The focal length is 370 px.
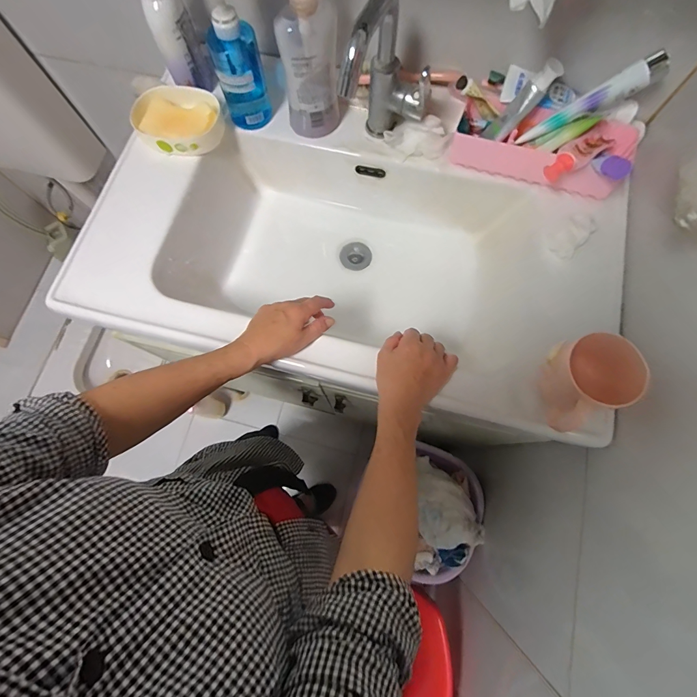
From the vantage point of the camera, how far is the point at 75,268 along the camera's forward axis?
1.777ft

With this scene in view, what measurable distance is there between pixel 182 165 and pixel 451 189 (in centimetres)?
44.7

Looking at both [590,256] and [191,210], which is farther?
[191,210]

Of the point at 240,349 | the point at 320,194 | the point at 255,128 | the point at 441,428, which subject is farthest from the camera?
the point at 441,428

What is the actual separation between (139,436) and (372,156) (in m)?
0.54

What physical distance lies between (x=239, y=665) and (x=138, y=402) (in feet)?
0.89

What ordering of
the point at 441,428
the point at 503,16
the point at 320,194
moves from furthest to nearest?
the point at 441,428 > the point at 320,194 > the point at 503,16

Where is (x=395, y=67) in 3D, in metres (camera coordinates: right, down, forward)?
(0.067, -0.397, 0.517)

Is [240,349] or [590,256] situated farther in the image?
[590,256]

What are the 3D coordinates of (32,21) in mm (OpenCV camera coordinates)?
(-633, -655, 734)

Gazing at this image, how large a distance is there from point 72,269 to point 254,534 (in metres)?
0.47

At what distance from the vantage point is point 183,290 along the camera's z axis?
60.2cm

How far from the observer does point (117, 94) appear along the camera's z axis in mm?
841

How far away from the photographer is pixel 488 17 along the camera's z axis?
50.3 centimetres

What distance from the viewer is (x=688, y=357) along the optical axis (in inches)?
16.45

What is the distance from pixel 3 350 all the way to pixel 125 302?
4.711 ft

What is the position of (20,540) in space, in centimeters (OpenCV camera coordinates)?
(-18.2, 10.6, 20.3)

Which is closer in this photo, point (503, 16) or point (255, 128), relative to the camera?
point (503, 16)

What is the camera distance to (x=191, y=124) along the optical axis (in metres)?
0.60

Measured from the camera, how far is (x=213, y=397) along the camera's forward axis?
1.36 meters

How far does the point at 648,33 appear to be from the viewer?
474 mm

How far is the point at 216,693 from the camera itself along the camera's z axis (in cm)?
18.9

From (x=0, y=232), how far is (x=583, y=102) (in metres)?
1.85
